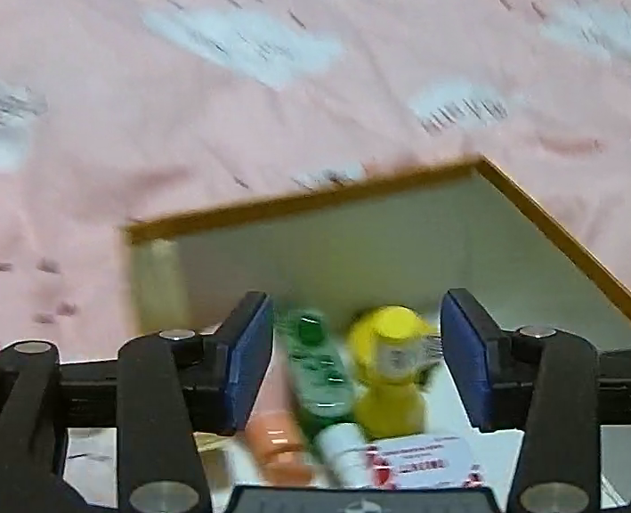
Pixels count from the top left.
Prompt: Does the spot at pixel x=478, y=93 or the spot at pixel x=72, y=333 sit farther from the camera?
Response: Looks like the spot at pixel x=478, y=93.

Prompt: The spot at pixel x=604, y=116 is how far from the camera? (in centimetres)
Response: That's 67.9 centimetres.

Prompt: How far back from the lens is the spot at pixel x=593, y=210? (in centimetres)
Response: I'd estimate 41.8 centimetres.

